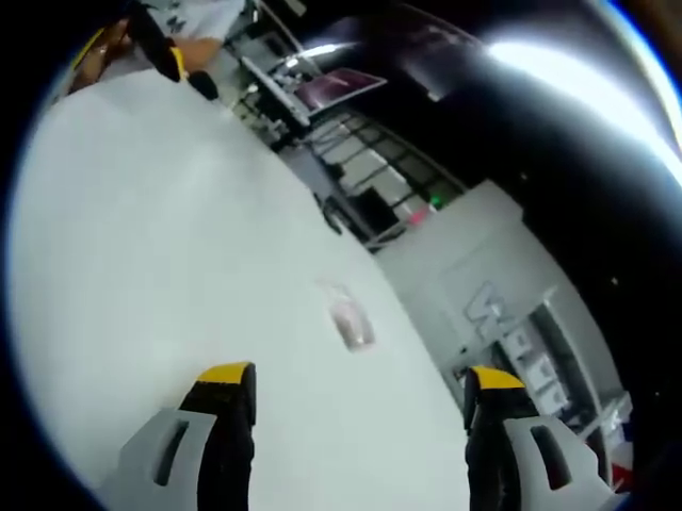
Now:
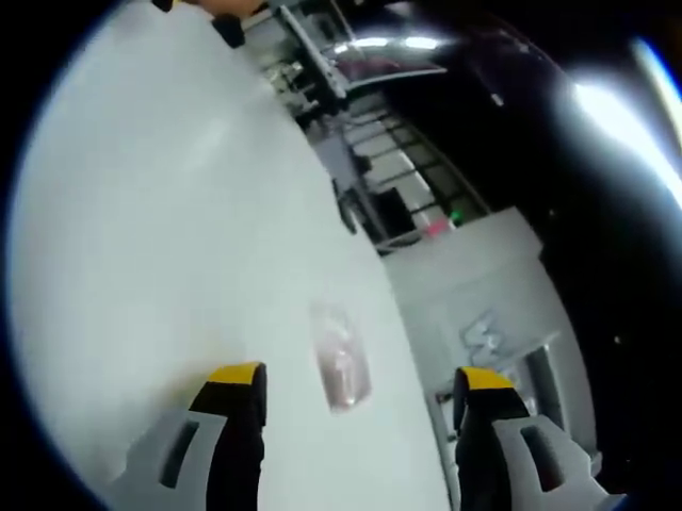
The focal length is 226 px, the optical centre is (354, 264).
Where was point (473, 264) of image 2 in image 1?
[461, 242]
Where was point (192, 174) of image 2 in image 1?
[230, 206]
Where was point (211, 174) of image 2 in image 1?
[239, 204]
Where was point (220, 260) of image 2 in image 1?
[261, 253]
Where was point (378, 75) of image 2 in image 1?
[333, 98]
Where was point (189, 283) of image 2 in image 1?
[250, 265]
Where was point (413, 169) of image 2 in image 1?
[386, 164]
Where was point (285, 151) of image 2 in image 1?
[273, 178]
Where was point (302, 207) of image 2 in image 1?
[296, 218]
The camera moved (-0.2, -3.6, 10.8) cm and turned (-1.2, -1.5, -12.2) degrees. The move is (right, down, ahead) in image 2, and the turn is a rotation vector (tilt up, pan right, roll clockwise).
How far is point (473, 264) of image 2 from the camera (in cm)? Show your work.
In image 1: (461, 242)
Lens distortion: too large to triangulate
Estimated depth ≈ 248.2 cm
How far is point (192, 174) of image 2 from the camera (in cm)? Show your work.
In image 1: (230, 206)
Lens distortion: too large to triangulate
Estimated depth ≈ 12.4 cm
